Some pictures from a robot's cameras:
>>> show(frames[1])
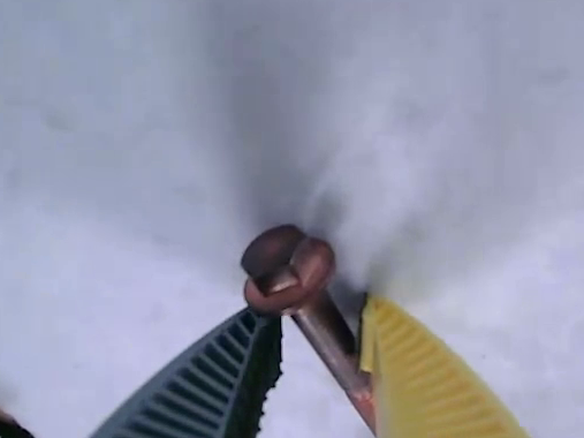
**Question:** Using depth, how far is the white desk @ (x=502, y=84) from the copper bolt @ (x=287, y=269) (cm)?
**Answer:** Looks like 5.7 centimetres.

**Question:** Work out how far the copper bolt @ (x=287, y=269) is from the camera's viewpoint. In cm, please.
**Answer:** Looks like 11.4 centimetres.

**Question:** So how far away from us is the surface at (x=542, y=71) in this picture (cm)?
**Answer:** Depth: 9.4 centimetres.

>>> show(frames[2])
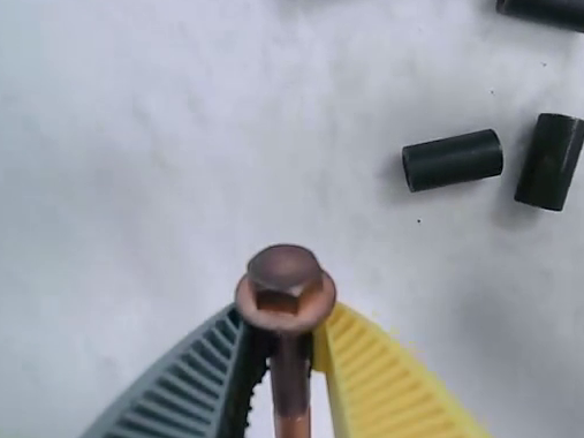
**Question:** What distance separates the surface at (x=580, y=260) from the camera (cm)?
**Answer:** Around 20.5 centimetres.

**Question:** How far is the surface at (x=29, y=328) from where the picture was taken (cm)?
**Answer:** About 24.1 centimetres.

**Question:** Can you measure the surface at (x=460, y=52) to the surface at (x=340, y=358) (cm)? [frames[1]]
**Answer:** Around 7.8 centimetres.

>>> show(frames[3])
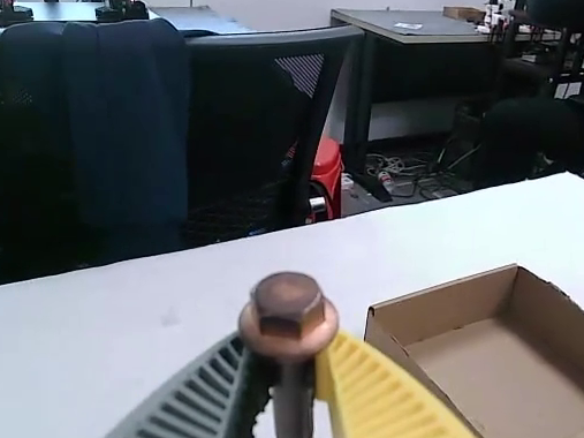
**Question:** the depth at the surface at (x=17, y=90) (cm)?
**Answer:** The depth is 65.1 centimetres.

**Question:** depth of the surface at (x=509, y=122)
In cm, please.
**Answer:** Looks like 184.1 centimetres.

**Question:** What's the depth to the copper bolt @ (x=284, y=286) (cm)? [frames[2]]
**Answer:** It's roughly 10.7 centimetres from the lens.

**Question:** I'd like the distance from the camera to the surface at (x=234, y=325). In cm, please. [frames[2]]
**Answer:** Estimated at 11.4 centimetres.

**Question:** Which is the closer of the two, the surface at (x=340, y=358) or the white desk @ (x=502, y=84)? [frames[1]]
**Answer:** It looks like the white desk @ (x=502, y=84) is nearer.

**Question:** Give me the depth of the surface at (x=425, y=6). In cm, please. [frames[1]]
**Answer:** It's about 9.4 centimetres away.

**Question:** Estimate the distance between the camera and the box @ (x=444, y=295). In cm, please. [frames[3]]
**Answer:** Its depth is about 47.5 centimetres.

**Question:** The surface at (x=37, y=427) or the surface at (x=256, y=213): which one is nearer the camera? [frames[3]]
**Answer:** The surface at (x=37, y=427) is in front.

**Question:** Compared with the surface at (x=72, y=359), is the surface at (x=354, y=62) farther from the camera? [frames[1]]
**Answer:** nope

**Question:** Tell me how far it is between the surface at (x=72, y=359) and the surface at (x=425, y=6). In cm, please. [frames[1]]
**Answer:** I'd say 16.9 centimetres.

